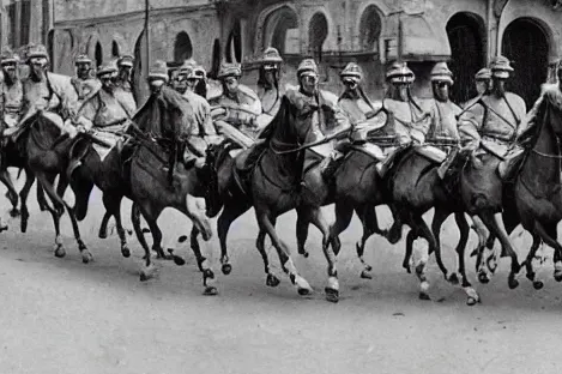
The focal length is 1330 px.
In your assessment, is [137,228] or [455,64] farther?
[455,64]

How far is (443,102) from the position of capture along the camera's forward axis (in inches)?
525

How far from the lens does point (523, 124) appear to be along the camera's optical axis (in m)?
11.7

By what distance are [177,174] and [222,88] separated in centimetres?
329

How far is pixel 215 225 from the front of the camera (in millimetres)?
16211

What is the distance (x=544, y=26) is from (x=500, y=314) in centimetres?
1041

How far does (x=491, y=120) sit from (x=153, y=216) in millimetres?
3676

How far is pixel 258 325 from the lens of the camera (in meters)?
11.1

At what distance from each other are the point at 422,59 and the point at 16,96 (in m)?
6.25

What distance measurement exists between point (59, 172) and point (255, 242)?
2.44 metres

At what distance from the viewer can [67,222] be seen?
53.5 feet

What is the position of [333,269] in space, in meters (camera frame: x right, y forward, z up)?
(0.48, 12.10, -0.75)

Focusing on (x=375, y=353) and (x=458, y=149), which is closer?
(x=375, y=353)

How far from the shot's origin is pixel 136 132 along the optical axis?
1311cm

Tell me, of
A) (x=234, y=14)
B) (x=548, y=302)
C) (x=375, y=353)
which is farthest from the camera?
(x=234, y=14)

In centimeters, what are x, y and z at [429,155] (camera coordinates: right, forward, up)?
(141, 1260, 30)

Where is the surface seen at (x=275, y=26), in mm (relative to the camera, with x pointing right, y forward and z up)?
(-82, 18312, 2200)

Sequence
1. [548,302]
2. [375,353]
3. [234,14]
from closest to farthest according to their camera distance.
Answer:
1. [375,353]
2. [548,302]
3. [234,14]

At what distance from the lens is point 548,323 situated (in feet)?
35.5

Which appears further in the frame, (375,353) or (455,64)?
(455,64)

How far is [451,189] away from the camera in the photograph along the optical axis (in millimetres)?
12578

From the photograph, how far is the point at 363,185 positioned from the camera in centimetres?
1296

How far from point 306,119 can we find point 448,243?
144 inches
